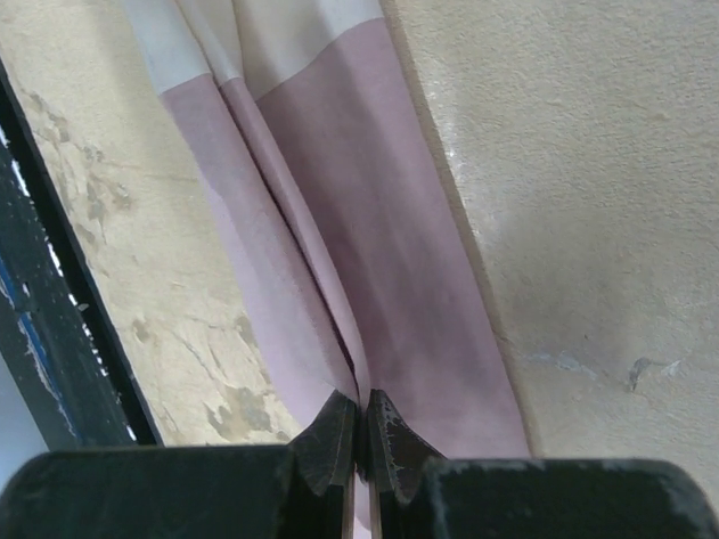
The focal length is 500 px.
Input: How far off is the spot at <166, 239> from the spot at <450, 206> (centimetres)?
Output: About 13.7 centimetres.
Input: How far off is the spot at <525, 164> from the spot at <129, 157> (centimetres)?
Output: About 16.9 centimetres.
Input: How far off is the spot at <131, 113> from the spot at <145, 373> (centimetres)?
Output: About 14.4 centimetres.
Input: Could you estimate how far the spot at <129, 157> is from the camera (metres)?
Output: About 0.218 metres.
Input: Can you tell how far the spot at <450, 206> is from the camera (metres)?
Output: About 0.150 metres.
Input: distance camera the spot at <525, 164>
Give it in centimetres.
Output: About 13.6 centimetres.
